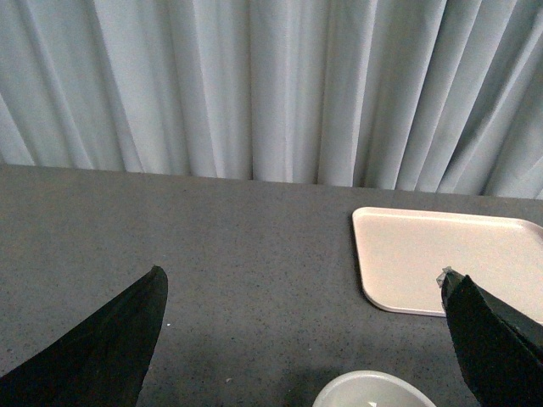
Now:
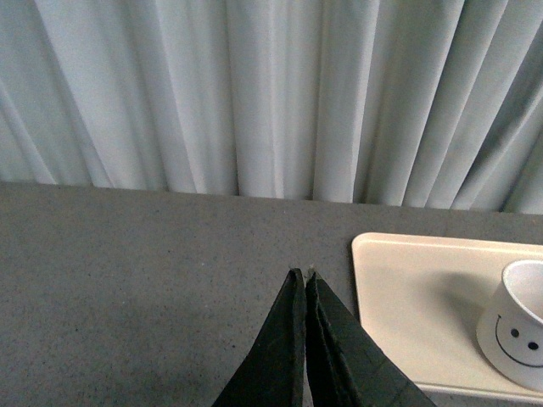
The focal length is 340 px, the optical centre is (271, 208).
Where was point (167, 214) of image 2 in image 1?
[192, 193]
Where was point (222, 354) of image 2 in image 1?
[250, 290]
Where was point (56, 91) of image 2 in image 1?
[101, 85]
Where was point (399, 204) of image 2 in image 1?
[392, 188]
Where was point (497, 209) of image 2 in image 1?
[477, 193]
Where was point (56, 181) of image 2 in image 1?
[93, 167]
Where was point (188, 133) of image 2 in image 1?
[213, 123]
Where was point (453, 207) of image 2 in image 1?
[438, 190]
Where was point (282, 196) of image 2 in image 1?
[291, 180]
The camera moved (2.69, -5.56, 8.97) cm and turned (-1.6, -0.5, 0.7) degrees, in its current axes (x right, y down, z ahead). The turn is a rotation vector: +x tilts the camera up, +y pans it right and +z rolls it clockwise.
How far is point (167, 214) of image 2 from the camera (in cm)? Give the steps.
Match in image 1: (192, 193)
Lens distortion: small
Without the rotation = (192, 193) rotated by (1.6, 0.5, -0.7) degrees = (195, 184)
Disparity in y = 184 - 214 = -30 px
Pixels from centre = 184 - 208 = -24 px
Depth = (focal length × move down - pixels from centre × move ahead) / disparity = (340 × (-5.56) - (-24) × 8.97) / (-30) = (-1890.4 - (-215.28)) / (-30) = -1675.12 / (-30) = 55.8 cm
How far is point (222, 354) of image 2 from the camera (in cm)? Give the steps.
Match in image 1: (250, 290)
Lens distortion: small
Without the rotation = (250, 290) rotated by (1.6, 0.5, -0.7) degrees = (254, 280)
Disparity in y = 280 - 354 = -74 px
Pixels from centre = 280 - 208 = 72 px
Depth = (focal length × move down - pixels from centre × move ahead) / disparity = (340 × (-5.56) - 72 × 8.97) / (-74) = (-1890.4 - 645.84) / (-74) = -2536.24 / (-74) = 34.3 cm
